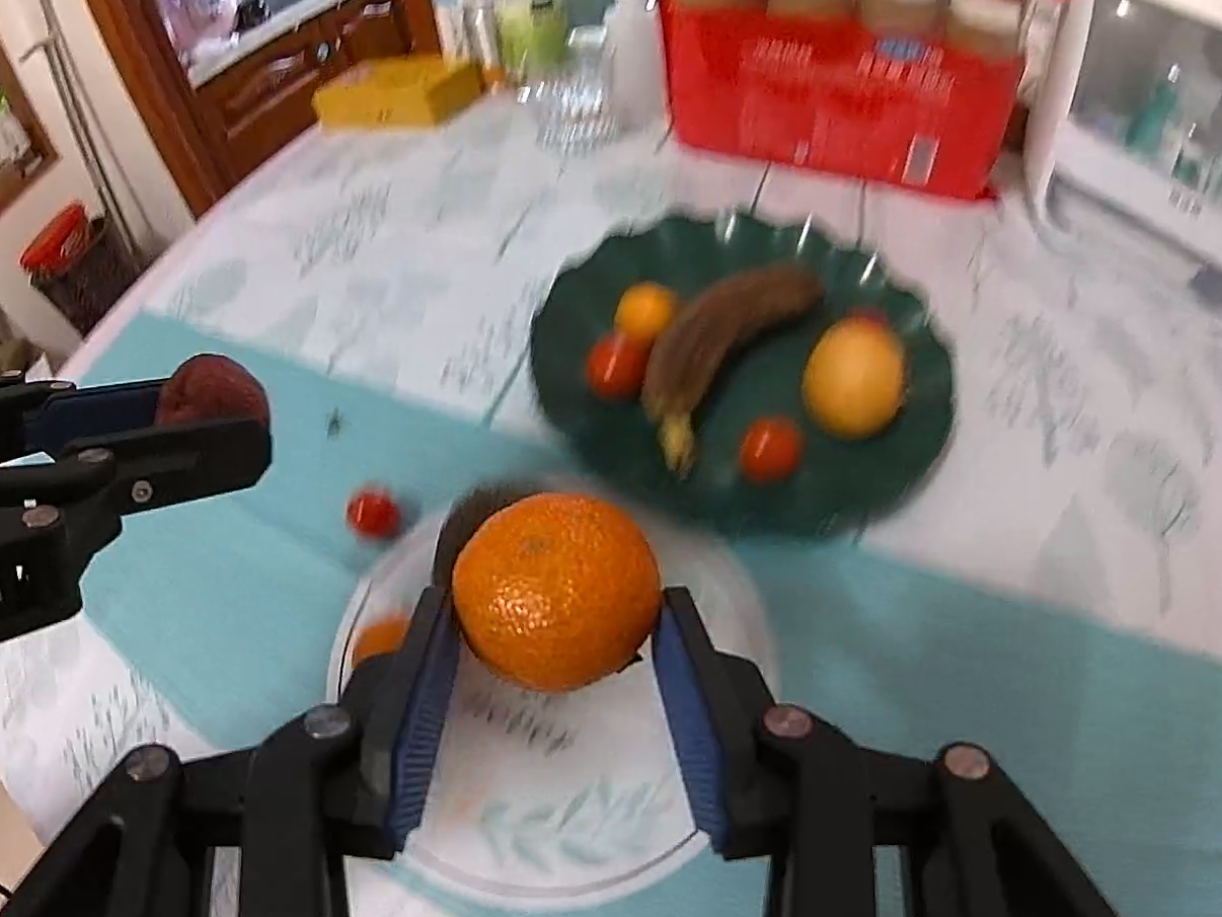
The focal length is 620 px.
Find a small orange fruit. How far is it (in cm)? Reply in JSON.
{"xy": [554, 588], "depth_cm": 10.3}
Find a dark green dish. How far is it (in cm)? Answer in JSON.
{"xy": [847, 482], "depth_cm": 27.8}
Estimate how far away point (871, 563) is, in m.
0.264
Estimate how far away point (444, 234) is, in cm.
46.1
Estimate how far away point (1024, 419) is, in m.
0.291
